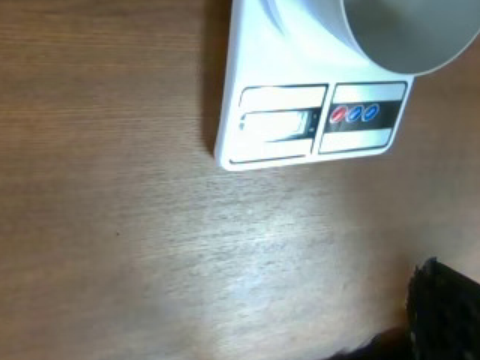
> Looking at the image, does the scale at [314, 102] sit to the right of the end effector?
yes
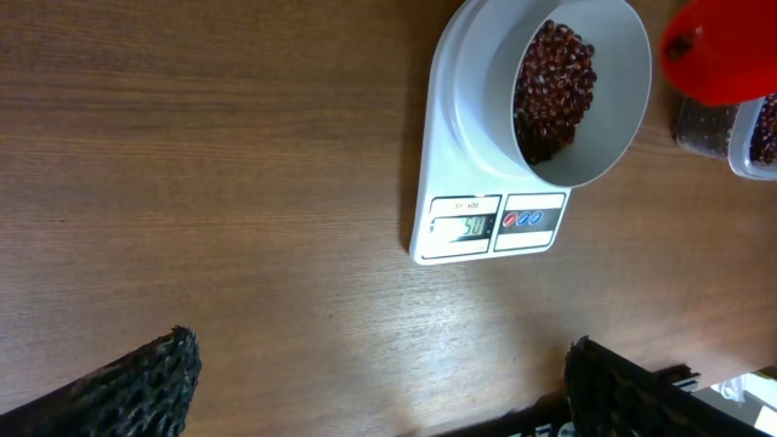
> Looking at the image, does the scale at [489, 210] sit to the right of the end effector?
yes
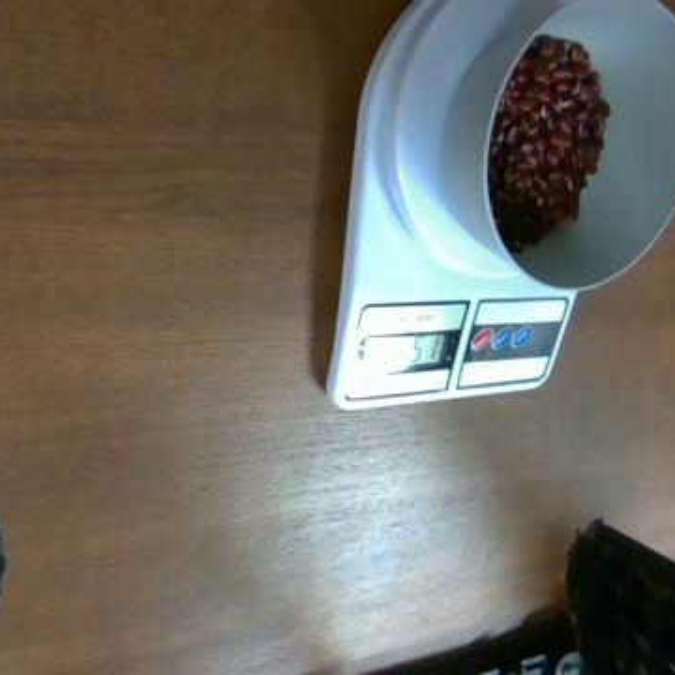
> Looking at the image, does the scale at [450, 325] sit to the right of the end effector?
yes
